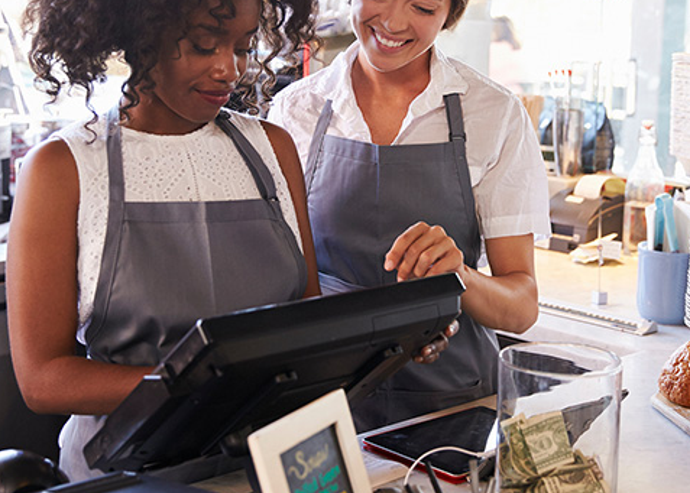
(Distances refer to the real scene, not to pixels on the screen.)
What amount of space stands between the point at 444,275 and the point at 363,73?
1.04 metres

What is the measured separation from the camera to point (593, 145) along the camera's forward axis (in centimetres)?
363

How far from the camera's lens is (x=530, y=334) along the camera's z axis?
2.85 meters

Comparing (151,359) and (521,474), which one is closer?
(521,474)

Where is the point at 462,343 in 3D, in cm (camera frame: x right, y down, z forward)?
(23, 19, 214)

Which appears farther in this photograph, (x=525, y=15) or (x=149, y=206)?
(x=525, y=15)

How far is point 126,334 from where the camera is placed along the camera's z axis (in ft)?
5.33

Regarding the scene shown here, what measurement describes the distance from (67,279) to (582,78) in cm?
253

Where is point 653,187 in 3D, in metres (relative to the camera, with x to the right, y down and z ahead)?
(0.95, -0.18, 3.34)

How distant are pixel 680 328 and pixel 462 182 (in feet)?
3.16

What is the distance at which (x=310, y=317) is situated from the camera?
3.60ft

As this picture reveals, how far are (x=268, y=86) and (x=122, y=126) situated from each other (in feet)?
1.07

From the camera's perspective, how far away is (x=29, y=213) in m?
1.54

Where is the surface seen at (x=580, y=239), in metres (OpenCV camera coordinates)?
(0.75, -0.02, 3.48)

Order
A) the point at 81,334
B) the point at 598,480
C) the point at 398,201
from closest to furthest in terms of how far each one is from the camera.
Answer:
1. the point at 598,480
2. the point at 81,334
3. the point at 398,201

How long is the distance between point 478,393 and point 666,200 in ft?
3.05

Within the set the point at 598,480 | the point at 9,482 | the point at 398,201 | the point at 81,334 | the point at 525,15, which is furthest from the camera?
the point at 525,15

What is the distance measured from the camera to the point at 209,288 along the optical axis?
1.67 meters

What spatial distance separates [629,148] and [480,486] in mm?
3261

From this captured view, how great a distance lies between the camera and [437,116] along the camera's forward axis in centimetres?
212

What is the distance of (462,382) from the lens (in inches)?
84.4

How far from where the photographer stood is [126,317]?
5.32ft

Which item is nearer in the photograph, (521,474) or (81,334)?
(521,474)
